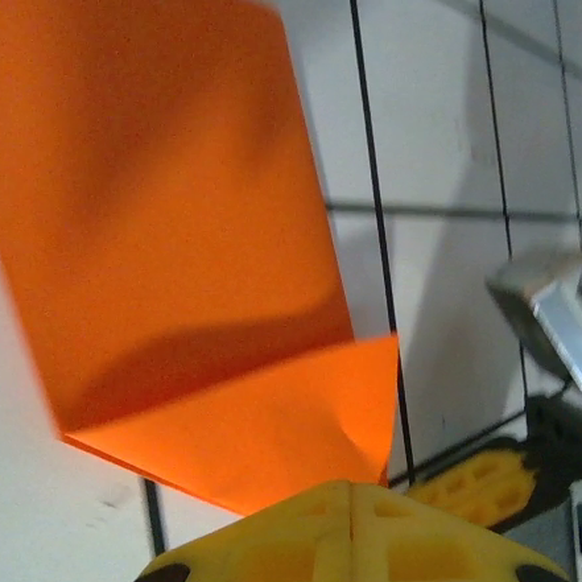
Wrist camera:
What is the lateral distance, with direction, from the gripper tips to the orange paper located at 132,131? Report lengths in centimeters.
left by 5.2cm
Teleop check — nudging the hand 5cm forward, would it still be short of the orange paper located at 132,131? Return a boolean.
true
